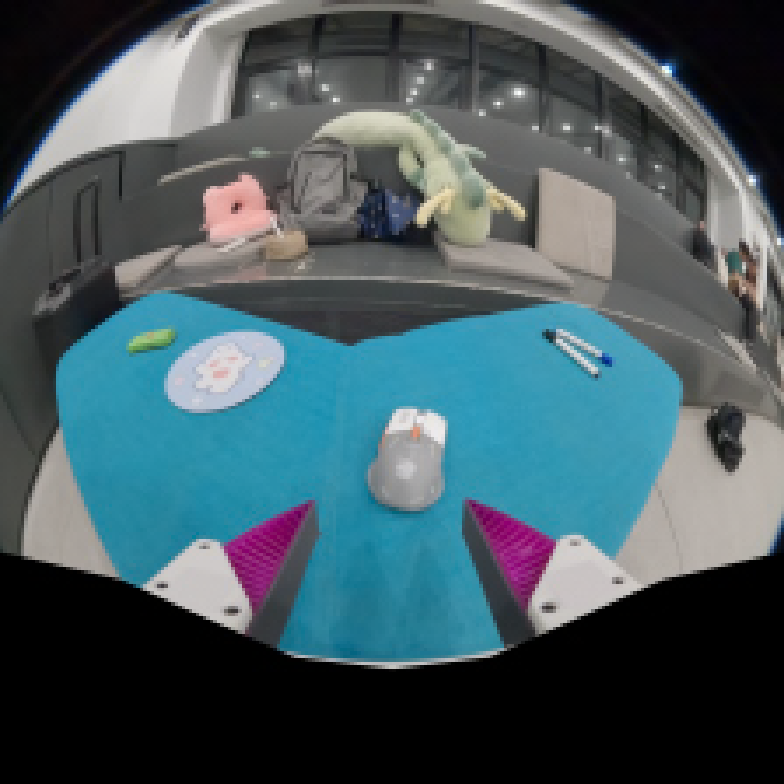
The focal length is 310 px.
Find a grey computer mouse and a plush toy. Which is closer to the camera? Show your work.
Grey computer mouse: pixel (407, 474), depth ~ 26.2 cm
Plush toy: pixel (460, 197), depth ~ 83.0 cm
Comparison: 26.2 < 83.0
Answer: grey computer mouse
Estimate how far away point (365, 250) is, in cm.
98.1
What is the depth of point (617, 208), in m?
1.046
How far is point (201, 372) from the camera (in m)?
0.401
